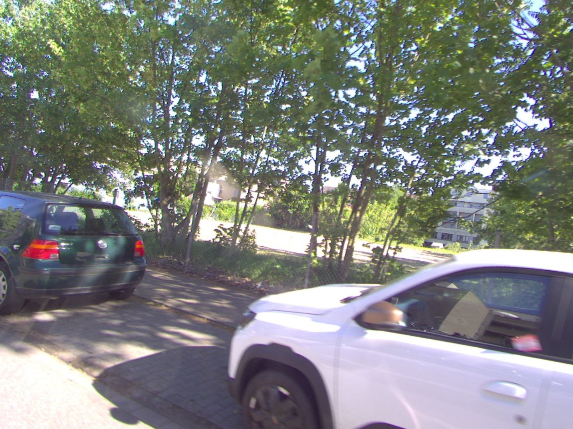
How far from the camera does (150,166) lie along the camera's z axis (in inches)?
411

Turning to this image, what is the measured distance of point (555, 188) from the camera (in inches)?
272

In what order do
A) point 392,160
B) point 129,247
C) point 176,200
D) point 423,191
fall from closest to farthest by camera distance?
1. point 129,247
2. point 423,191
3. point 392,160
4. point 176,200

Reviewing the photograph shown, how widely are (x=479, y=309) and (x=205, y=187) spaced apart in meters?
8.62

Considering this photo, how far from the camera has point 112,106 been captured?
8887mm

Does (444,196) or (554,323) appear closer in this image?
(554,323)

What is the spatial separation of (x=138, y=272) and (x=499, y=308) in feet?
15.0

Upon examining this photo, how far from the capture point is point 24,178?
15.6 metres

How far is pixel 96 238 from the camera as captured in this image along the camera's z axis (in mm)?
5112

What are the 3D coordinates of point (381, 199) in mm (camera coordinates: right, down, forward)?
(2302, -341, 9370)

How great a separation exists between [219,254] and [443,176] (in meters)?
5.48

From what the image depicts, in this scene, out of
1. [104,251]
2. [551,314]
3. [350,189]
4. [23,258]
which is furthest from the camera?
[350,189]

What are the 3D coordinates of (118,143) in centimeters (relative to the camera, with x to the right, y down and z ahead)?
(-486, -197, 1180)

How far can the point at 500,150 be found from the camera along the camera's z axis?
7.48 m

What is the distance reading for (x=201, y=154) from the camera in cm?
1202

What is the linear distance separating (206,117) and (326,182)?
9.05ft

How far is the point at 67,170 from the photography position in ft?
45.5

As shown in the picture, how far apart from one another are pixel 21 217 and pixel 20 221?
0.10 metres

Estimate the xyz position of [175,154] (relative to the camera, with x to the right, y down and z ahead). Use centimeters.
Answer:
(-346, -180, 1258)

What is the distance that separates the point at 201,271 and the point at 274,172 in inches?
111

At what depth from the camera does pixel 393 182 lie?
8.72m

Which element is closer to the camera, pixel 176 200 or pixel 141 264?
pixel 141 264

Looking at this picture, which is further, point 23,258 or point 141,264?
point 141,264
